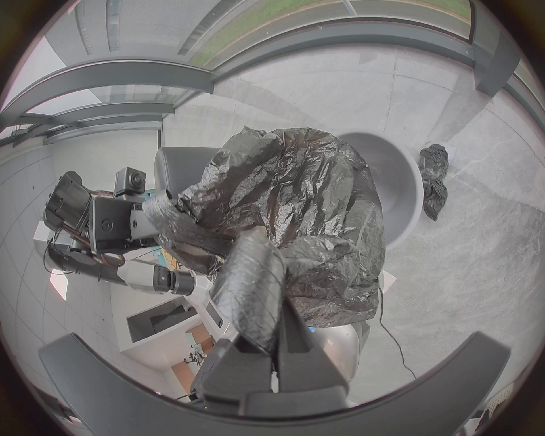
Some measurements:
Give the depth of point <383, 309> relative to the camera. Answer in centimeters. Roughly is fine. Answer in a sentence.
The depth is 42 cm.
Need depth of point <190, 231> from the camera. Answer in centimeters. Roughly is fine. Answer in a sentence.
The camera is 10 cm from point <190, 231>.
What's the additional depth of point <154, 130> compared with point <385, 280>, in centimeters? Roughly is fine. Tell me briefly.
By about 204 cm.
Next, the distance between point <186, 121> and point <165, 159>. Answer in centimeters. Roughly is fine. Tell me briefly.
roughly 149 cm
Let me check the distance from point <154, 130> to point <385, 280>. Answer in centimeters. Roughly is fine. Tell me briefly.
427 cm
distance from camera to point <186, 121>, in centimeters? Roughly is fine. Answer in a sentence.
I'd estimate 132 cm.
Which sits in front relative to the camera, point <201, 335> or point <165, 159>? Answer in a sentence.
Point <165, 159> is in front.
